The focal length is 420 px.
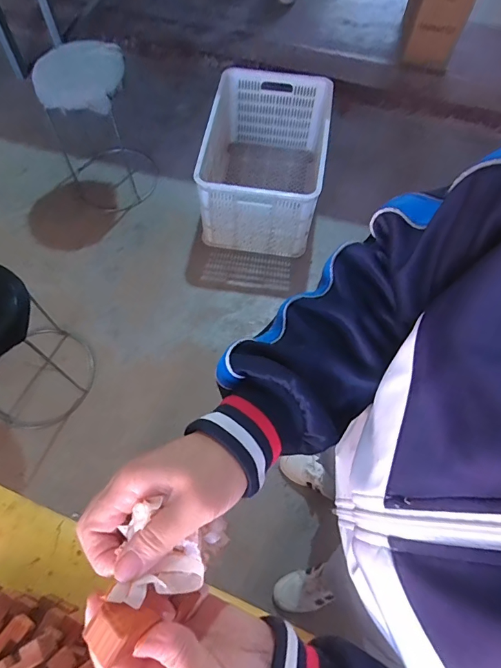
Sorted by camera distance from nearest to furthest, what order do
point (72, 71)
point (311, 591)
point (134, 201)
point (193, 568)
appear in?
point (193, 568) → point (311, 591) → point (72, 71) → point (134, 201)

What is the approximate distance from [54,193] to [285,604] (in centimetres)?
157.1

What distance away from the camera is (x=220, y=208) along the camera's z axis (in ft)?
4.668

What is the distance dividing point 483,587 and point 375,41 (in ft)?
8.610

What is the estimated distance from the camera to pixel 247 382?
0.293 m

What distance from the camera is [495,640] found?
7.14 inches

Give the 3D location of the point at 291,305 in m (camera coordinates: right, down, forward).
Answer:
(0.032, -0.022, 0.333)

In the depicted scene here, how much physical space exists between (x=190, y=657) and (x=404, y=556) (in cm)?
12.8

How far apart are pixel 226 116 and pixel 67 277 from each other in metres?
0.906

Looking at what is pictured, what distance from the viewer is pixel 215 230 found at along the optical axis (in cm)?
151.9

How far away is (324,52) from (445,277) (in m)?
2.247

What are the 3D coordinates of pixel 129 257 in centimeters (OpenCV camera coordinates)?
(-44.1, -27.6, 151.9)

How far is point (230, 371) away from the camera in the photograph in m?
0.295

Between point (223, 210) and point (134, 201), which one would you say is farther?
point (134, 201)

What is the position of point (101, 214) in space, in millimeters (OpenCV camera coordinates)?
(-587, -471, 1652)

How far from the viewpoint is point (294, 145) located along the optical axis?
178.0cm

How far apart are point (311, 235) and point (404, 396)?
1.351 m

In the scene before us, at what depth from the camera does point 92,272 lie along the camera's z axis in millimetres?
1480

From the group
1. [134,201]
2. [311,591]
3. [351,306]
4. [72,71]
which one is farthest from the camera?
[134,201]

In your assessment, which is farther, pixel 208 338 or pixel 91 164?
pixel 91 164

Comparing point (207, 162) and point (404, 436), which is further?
point (207, 162)

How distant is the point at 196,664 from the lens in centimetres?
21.5

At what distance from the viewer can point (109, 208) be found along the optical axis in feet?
5.380
